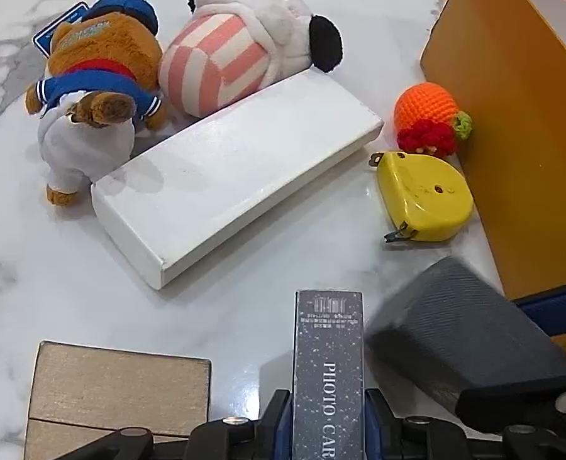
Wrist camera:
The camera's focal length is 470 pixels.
Q1. Which one is closer to the lens, pixel 224,52 or pixel 192,251, in this image?
A1. pixel 192,251

Q2. does pixel 13,119 sit closer to the lens than pixel 412,7 does
A2. yes

Q3. Need depth of pixel 204,128 from the camera.
A3. 8.7 in

Q4. How far into the scene is pixel 389,238, counting from the camera?
A4. 9.3 in

Q5. Looking at this photo, what's the depth of pixel 348,262?
A5. 9.0 in

Q6. If I drew a straight line from pixel 204,128 to pixel 192,251, how long would it be?
A6. 2.6 in

